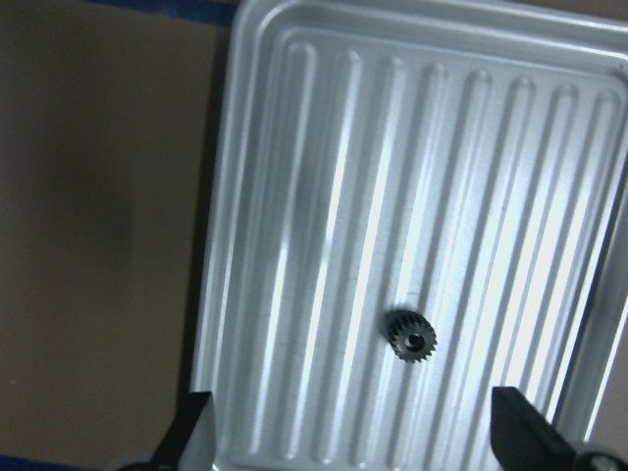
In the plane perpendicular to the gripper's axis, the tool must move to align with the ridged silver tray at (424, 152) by 2 inches to the right and 4 inches up.
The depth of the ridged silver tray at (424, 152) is 8 inches.
